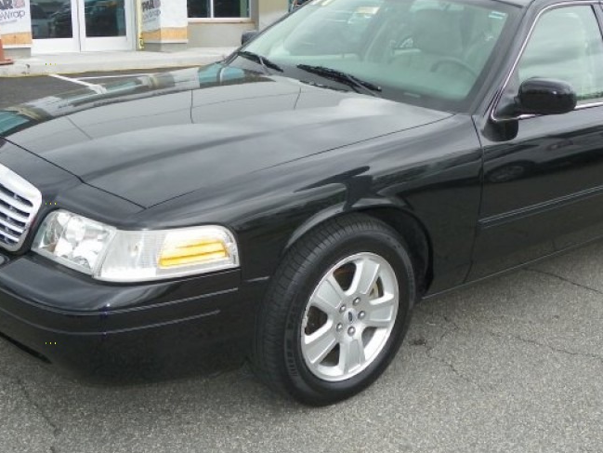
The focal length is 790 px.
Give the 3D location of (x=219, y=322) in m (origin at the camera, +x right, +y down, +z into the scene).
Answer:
(-0.26, 0.31, 2.56)

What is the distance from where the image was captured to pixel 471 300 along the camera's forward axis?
4021mm

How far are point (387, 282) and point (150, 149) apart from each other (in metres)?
1.02

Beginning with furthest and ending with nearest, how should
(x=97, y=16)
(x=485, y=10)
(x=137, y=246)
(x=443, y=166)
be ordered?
(x=97, y=16) → (x=485, y=10) → (x=443, y=166) → (x=137, y=246)

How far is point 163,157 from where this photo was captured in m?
2.71

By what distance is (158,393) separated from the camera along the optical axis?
9.99ft

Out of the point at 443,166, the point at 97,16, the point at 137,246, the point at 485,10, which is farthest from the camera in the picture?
the point at 97,16

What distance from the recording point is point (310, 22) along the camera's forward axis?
418 cm

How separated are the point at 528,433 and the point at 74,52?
499 inches

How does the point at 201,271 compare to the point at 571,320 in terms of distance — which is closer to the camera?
the point at 201,271

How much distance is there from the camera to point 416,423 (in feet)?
9.51

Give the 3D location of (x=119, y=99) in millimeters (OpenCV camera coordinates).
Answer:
(-782, -547, 3424)

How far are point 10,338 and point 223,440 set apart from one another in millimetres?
793

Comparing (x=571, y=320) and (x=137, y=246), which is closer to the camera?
(x=137, y=246)

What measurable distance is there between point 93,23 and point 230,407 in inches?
495

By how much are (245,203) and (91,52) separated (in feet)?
41.1

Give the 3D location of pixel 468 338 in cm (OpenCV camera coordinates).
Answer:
(77, 52, 360)

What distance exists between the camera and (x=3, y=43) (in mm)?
12469

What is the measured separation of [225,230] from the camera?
251 cm

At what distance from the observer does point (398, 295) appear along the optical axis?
306 cm

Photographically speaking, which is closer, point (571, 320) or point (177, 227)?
point (177, 227)

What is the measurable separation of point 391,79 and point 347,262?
1070mm

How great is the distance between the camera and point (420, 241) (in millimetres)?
3124
